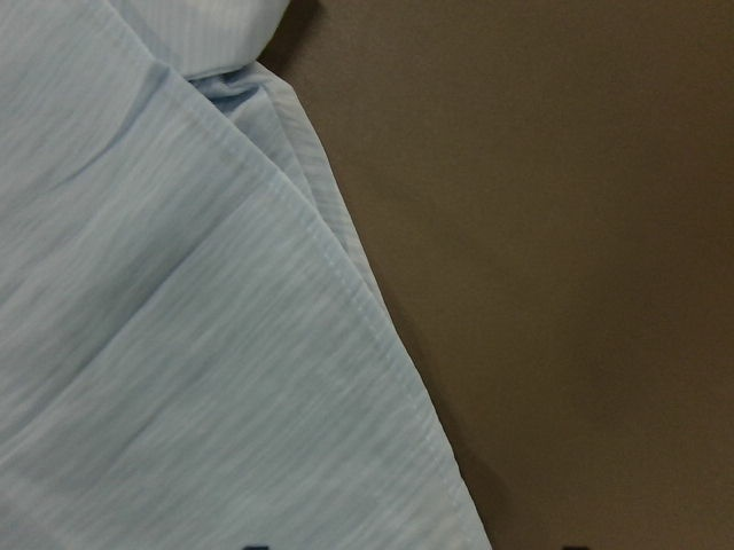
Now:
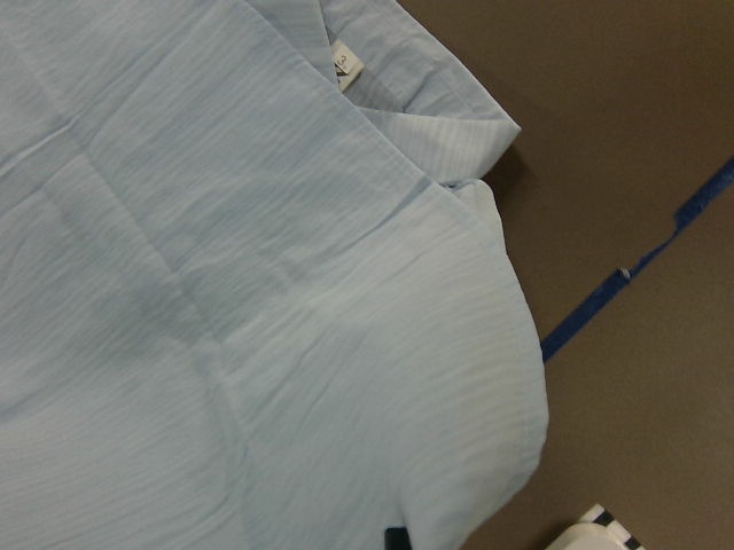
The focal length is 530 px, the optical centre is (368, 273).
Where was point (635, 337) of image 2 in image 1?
out of view
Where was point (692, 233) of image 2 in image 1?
out of view
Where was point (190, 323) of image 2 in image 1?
out of view
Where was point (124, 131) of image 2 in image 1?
out of view
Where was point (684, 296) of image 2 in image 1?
out of view
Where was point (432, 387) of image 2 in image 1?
out of view
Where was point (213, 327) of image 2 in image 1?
out of view
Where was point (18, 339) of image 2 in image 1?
out of view
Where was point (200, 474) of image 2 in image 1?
out of view
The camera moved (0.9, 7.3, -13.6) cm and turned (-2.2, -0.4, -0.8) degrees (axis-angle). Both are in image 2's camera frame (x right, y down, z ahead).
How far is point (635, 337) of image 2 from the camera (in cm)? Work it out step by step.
Match in image 1: out of view, so can't triangulate
Depth by eye ≈ 29.7 cm
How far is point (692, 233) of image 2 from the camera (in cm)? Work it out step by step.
Match in image 1: out of view, so can't triangulate
Depth by eye ≈ 29.5 cm
